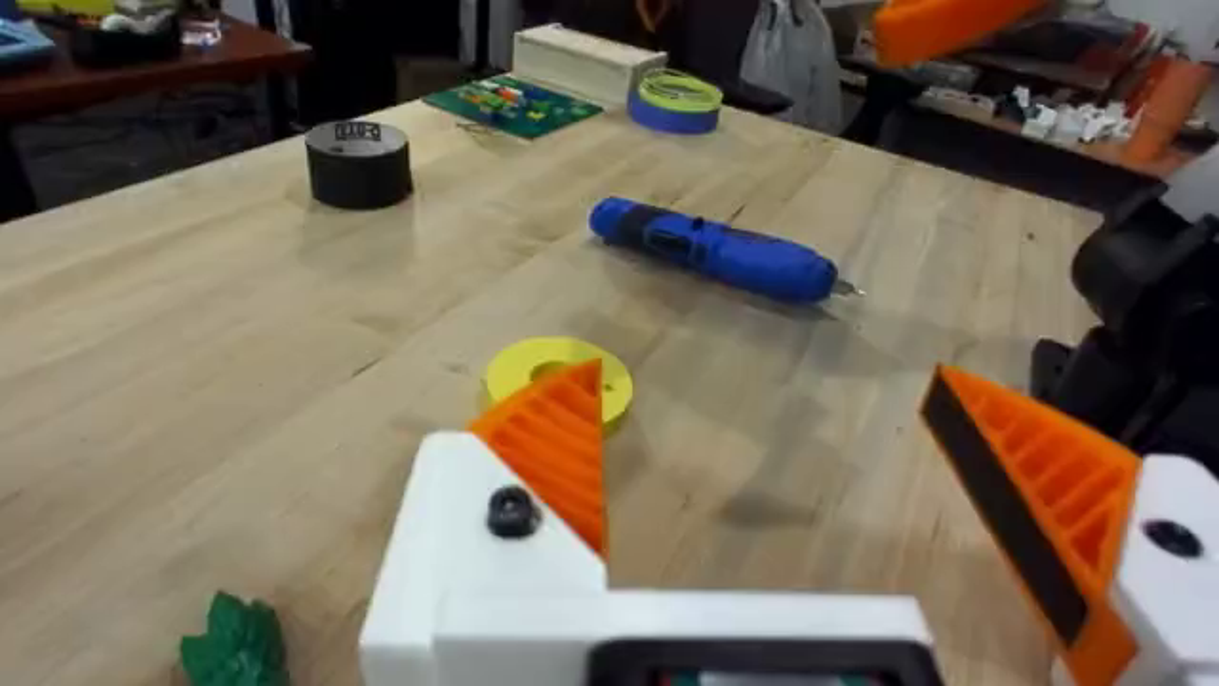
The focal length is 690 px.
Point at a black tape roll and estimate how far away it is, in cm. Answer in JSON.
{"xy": [357, 149], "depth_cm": 58.8}
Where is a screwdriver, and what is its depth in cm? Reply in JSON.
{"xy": [768, 265], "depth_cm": 54.2}
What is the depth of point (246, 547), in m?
0.32
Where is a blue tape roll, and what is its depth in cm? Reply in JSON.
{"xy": [661, 121], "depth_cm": 86.4}
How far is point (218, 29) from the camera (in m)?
1.30
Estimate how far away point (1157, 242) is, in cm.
36.0
